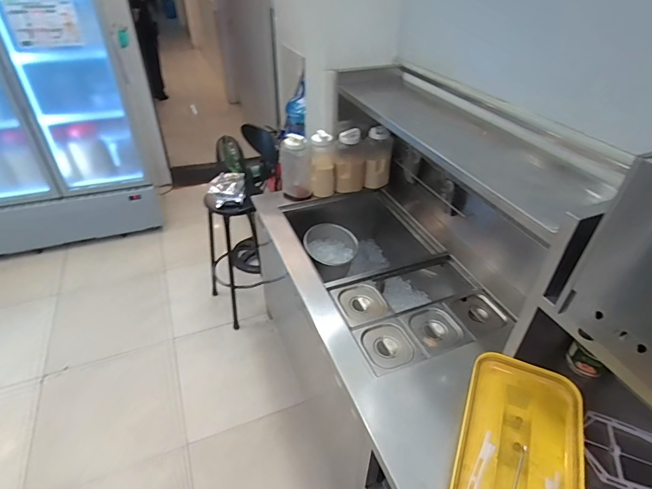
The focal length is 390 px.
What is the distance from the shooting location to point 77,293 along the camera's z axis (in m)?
2.477

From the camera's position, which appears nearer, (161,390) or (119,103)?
(161,390)

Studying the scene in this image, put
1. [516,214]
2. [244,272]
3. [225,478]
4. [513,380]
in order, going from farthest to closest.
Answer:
[244,272] > [225,478] > [513,380] > [516,214]

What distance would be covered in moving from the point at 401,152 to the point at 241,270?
1.342 m

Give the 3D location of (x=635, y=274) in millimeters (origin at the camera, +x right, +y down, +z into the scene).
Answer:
(522, 51, 649)

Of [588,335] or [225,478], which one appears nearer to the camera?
[588,335]

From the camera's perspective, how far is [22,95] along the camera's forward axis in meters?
2.081

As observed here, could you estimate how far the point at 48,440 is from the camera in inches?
64.87

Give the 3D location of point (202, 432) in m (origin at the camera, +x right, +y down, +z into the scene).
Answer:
(-0.537, 0.819, 1.701)

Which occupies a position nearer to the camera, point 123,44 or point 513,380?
point 513,380

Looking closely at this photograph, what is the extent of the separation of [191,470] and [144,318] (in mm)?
1046

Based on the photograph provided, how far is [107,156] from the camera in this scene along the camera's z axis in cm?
249.0

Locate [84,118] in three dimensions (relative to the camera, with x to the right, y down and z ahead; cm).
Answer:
(-140.1, -73.2, 227.4)

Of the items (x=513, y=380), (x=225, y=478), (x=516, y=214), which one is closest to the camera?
(x=516, y=214)

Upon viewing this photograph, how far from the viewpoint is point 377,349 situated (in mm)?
1114

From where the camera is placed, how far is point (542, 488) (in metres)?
0.802

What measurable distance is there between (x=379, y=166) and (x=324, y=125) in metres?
0.306

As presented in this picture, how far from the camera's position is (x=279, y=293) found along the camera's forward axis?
215.9 centimetres

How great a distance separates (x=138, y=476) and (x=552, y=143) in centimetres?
191.6

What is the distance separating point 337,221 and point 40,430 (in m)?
1.566

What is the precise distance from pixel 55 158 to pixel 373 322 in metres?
2.254

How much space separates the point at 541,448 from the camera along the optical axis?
0.850m

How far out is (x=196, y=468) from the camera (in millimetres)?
1631
